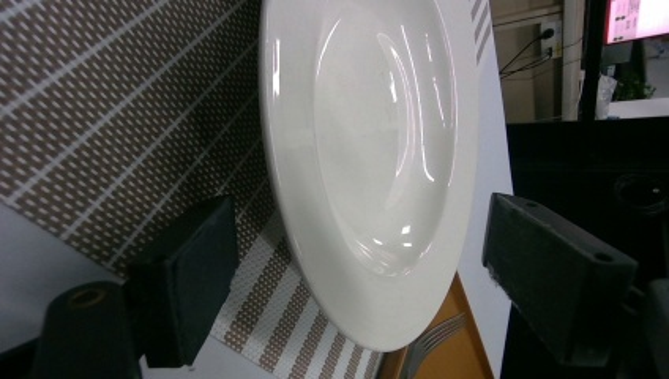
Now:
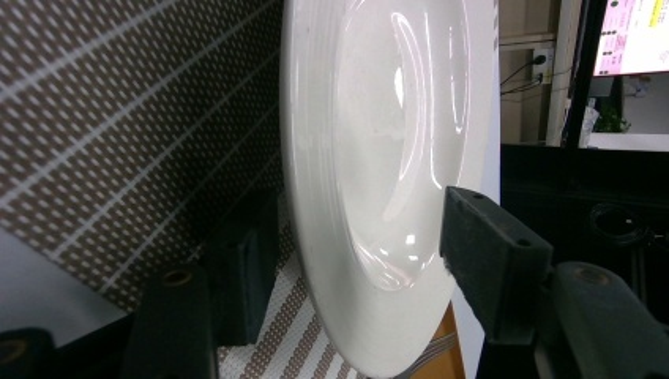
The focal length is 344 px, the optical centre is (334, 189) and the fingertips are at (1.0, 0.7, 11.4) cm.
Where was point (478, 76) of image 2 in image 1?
[463, 71]
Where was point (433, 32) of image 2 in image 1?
[410, 39]
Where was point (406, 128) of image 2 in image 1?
[399, 126]
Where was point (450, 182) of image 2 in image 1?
[443, 175]
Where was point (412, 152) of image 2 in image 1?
[406, 148]
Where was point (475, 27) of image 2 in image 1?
[452, 28]
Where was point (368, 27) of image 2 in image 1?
[350, 38]
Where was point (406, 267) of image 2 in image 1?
[401, 254]
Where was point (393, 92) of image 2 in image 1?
[387, 90]
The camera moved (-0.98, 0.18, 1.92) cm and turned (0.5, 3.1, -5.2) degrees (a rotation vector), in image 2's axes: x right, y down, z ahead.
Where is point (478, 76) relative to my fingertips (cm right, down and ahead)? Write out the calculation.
In image 1: (463, 71)
Lens distortion: small
Corrected for the turn = (463, 71) rotated by (-0.5, -3.1, 5.2) degrees = (452, 88)
Disparity in x = 452 - 478 = -26 px
Pixels from centre = 452 - 334 = 118 px
Depth = (focal length * move right - pixels from centre * move ahead) / disparity = (344 * (-0.98) - 118 * 1.92) / (-26) = (-337.12 - 226.56) / (-26) = -563.68 / (-26) = 21.7 cm
Right of the camera = (x - centre x) * depth / focal length = (478 - 334) * 21.7 / 344 = 9.1 cm
Down from the camera = (y - centre y) * depth / focal length = (76 - 189) * 21.7 / 344 = -7.1 cm
From the fingertips = (right, down, depth) - fingertips = (9.1, -7.1, 21.7) - (1.0, 0.7, 11.4) = (8.1, -7.8, 10.3) cm
Would the fingertips close on that exact spot? no
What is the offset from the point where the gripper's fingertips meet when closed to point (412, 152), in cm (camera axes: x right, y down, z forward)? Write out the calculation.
In image 1: (406, 148)
Lens distortion: small
Corrected for the turn = (406, 148) rotated by (-0.5, -3.1, 5.2) degrees = (390, 157)
Disparity in x = 390 - 412 = -22 px
Pixels from centre = 390 - 334 = 56 px
Depth = (focal length * move right - pixels from centre * move ahead) / disparity = (344 * (-0.98) - 56 * 1.92) / (-22) = (-337.12 - 107.52) / (-22) = -444.64 / (-22) = 20.2 cm
Right of the camera = (x - centre x) * depth / focal length = (412 - 334) * 20.2 / 344 = 4.6 cm
Down from the camera = (y - centre y) * depth / focal length = (152 - 189) * 20.2 / 344 = -2.2 cm
From the fingertips = (right, down, depth) - fingertips = (4.6, -2.2, 20.2) - (1.0, 0.7, 11.4) = (3.6, -2.9, 8.8) cm
Would the fingertips close on that exact spot? no
